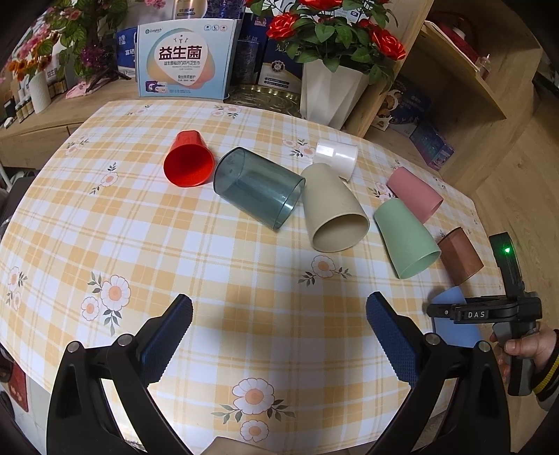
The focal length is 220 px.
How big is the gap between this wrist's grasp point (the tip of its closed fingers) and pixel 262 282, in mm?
96

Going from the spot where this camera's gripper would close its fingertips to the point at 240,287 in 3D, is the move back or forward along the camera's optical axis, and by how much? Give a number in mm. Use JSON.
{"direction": "forward", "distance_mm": 84}

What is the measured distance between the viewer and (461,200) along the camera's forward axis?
51.5cm

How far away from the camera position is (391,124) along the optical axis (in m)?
0.678

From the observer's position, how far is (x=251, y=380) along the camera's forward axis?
0.542 feet

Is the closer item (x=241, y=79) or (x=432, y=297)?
(x=432, y=297)

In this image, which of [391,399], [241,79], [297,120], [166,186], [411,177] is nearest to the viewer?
[391,399]

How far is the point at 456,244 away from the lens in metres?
0.281

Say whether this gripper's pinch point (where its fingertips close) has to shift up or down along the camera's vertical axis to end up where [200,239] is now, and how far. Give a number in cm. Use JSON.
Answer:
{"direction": "up", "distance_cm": 2.7}

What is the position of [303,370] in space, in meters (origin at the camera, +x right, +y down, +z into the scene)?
(0.025, 0.137, 0.181)

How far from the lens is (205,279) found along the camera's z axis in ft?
0.687

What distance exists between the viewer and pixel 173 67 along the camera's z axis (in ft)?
1.272

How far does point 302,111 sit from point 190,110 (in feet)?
0.927

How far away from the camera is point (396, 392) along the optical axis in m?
0.177

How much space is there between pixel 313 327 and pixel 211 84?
0.585 m

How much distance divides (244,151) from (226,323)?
18.8 centimetres

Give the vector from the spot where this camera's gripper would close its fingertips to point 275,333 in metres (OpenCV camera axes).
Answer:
(-0.002, 0.065, 0.066)

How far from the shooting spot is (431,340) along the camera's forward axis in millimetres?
61

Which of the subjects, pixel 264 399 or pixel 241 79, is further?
pixel 241 79

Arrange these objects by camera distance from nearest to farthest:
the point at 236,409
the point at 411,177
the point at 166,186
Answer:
the point at 236,409
the point at 166,186
the point at 411,177

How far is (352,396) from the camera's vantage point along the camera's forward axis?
0.172 meters

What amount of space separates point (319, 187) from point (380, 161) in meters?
0.301

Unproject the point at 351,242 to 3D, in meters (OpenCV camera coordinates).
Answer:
(0.093, 0.012, 0.261)

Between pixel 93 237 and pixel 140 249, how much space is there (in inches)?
3.03

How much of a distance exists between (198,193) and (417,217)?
365 mm

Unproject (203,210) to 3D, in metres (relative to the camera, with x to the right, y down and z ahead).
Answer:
(-0.092, -0.028, 0.255)

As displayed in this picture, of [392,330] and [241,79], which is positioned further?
[241,79]
